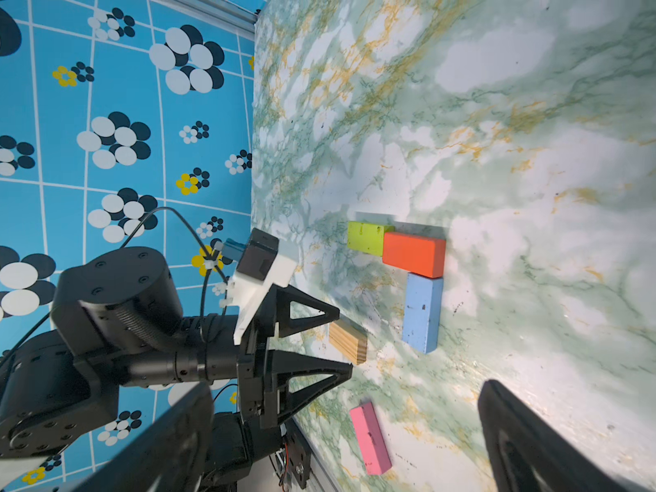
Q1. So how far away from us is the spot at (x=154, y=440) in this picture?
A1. Maybe 2.7 inches.

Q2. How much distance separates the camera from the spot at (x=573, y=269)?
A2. I'd estimate 6.0 inches.

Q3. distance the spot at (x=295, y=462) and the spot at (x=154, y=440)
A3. 17.7 inches or so.

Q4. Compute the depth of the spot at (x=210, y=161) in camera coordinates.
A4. Its depth is about 25.5 inches.

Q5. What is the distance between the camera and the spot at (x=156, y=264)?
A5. The spot at (x=156, y=264) sits about 9.2 inches away.

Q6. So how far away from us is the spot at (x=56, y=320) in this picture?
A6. Roughly 7.9 inches from the viewpoint.

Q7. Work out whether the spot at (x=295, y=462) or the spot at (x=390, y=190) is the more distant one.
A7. My answer is the spot at (x=295, y=462).

